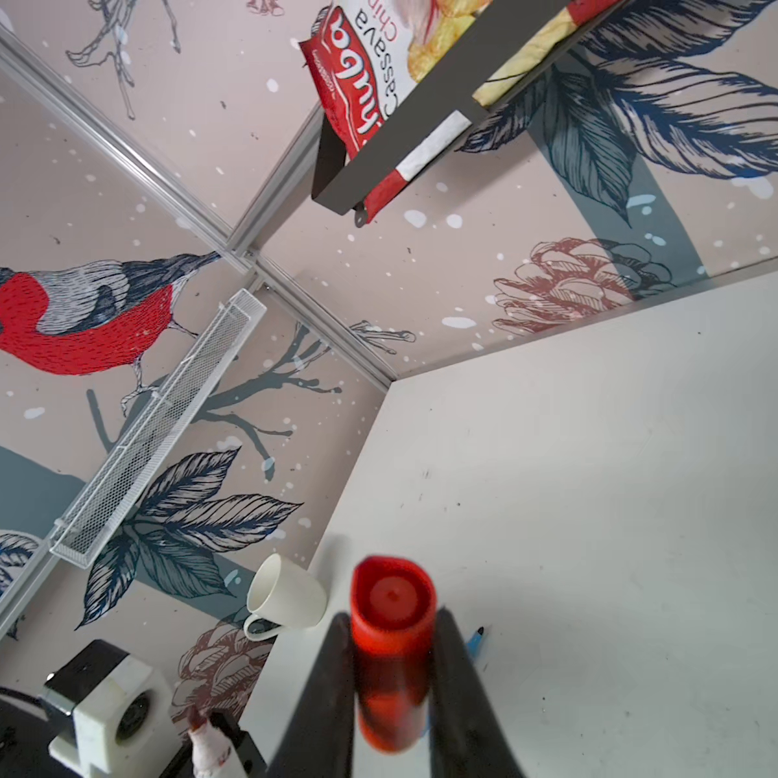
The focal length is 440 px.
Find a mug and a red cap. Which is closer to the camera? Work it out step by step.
Mug: pixel (288, 598), depth ≈ 64.3 cm
Red cap: pixel (391, 587), depth ≈ 7.4 cm
Compare the depths: 7.4 < 64.3
Closer to the camera: red cap
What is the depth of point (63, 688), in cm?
20.1
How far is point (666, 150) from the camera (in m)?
0.45
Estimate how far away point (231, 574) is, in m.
0.78
